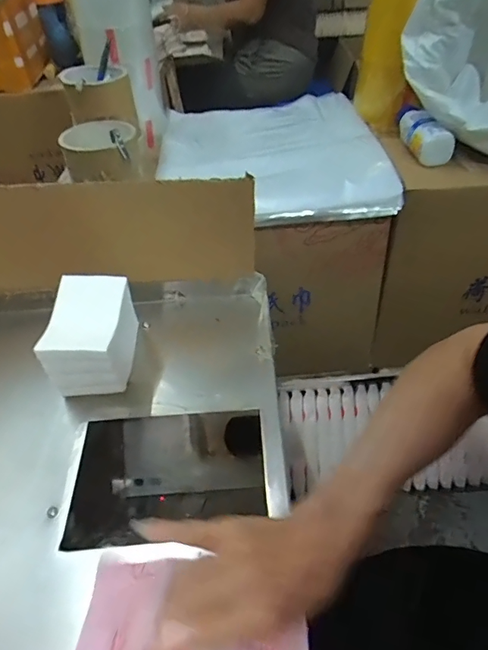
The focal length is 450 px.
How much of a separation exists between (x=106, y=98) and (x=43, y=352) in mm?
410

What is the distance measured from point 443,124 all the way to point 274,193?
9.51 inches

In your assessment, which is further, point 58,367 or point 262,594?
point 58,367

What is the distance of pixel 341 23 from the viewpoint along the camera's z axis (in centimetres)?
163.7

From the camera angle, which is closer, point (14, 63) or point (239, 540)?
point (239, 540)

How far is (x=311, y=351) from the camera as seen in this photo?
0.804m

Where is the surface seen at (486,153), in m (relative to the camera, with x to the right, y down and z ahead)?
(0.327, -0.231, 0.605)

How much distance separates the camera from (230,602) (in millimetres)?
290

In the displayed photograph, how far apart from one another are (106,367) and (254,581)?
0.237 metres

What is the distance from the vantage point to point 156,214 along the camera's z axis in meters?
0.501

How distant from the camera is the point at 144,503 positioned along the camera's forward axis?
1.828 feet

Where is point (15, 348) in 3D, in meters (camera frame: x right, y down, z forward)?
(-0.269, 0.027, 0.529)

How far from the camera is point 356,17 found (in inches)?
65.44

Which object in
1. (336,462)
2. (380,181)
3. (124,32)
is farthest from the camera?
(124,32)

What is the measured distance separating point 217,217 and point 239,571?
0.355 metres

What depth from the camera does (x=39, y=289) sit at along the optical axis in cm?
54.9

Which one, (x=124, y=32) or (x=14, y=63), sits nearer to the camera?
(x=124, y=32)

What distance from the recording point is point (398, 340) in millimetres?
787

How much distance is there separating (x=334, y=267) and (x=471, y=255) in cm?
20.7

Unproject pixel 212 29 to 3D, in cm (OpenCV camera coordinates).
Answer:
(-11.1, -104.2, 158.5)

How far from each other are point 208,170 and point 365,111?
0.325 m

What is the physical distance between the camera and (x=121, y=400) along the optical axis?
0.472 m

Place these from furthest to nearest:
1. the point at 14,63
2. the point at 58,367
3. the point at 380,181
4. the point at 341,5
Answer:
the point at 341,5, the point at 14,63, the point at 380,181, the point at 58,367
